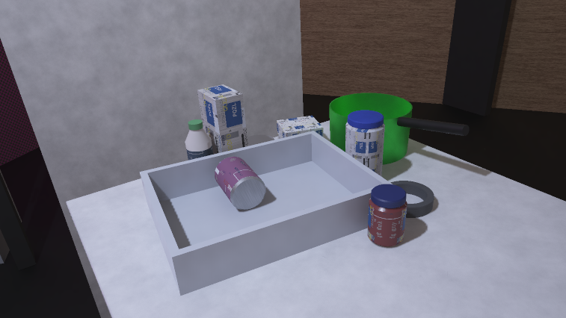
How far into the scene is the jar located at <386, 215>, counting from the camera?
Answer: Roughly 67.3 centimetres
Give an estimate of the distance between the surface at <395, 106> and the box located at <223, 117>.
Answer: Roughly 45.8 centimetres
Which is farther from the spot the photo was taken from, the surface at <31, 87> or the can located at <240, 183>?
Answer: The surface at <31, 87>
